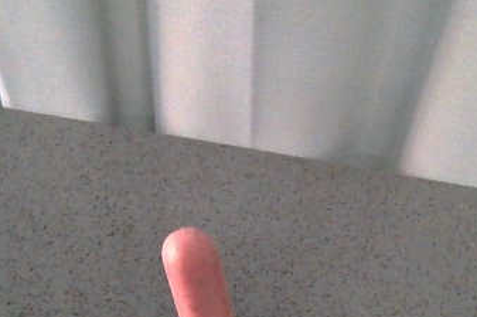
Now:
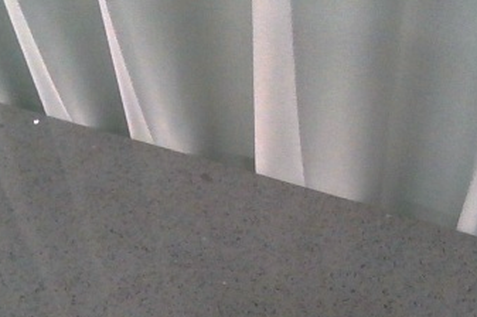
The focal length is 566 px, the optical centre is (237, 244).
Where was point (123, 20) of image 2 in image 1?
out of view
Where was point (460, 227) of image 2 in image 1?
[1, 107]
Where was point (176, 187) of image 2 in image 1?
out of view
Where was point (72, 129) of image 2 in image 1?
out of view
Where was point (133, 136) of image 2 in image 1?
out of view
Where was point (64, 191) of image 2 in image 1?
out of view
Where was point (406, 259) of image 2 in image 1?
out of view
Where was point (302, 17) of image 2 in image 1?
out of view
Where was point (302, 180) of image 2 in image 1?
out of view
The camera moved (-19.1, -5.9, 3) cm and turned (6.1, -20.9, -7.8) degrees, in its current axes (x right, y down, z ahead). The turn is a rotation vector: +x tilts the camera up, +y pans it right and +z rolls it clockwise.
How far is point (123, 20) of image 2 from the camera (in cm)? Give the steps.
In image 1: out of view, so can't triangulate
Depth by eye ≈ 49.5 cm
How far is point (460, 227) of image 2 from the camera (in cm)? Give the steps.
In image 1: (1, 107)
Lens distortion: small
With the camera's turn undone = (1, 107) rotated by (-6.1, 20.9, 7.8) degrees = (236, 163)
Shift in x = 236 − 460 = -224 px
Pixels from centre = 236 − 237 = -1 px
Depth = (focal length × move right − pixels from centre × move ahead) / shift = (566 × (-19.1) − (-1) × 3) / (-224) = (-10810.6 − (-3)) / (-224) = -10807.6 / (-224) = 48.2 cm
